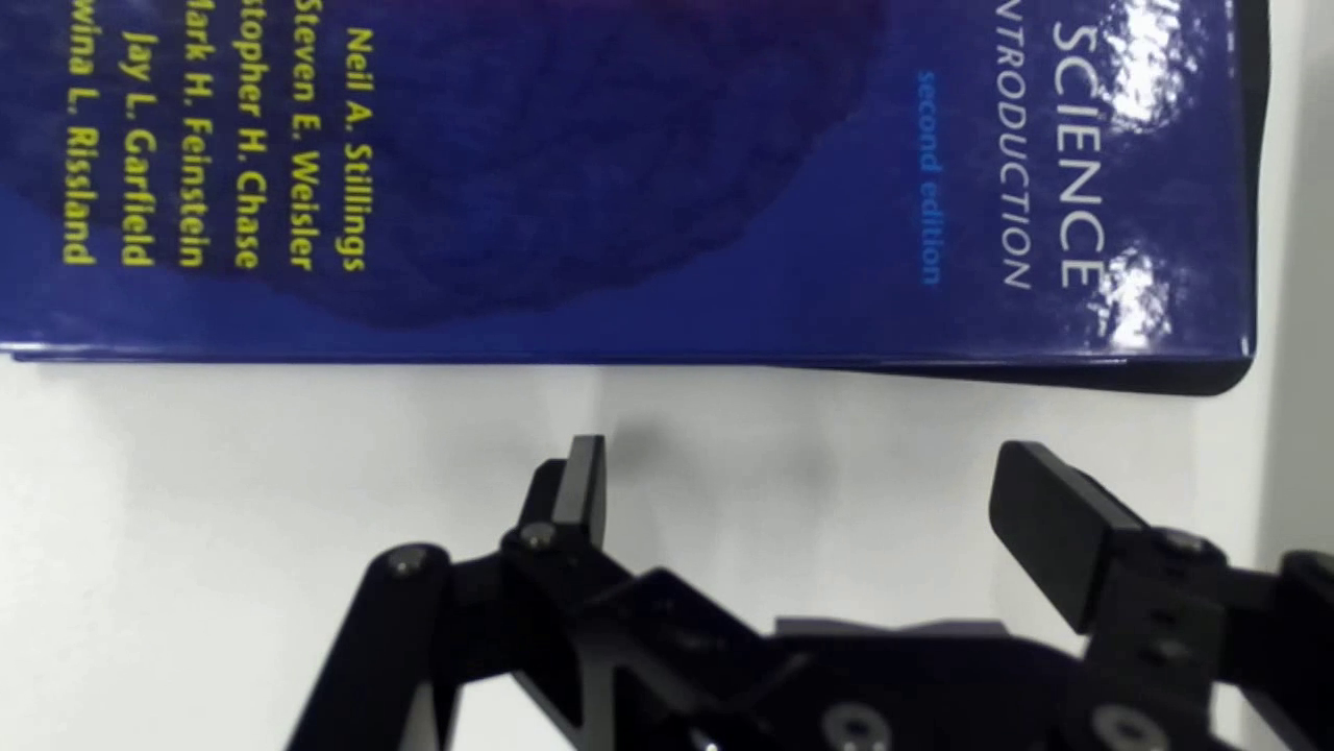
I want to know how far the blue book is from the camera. Around 13.9 cm
